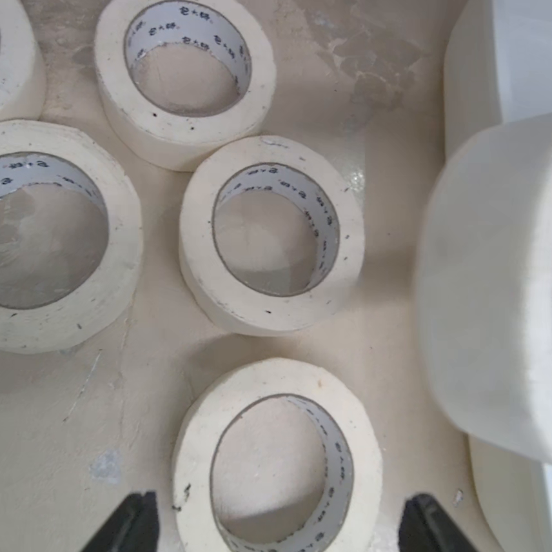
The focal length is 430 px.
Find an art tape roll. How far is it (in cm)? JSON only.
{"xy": [532, 323], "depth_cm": 12.1}
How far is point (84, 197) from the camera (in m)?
0.271
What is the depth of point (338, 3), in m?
0.359
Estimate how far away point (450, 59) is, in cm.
35.5
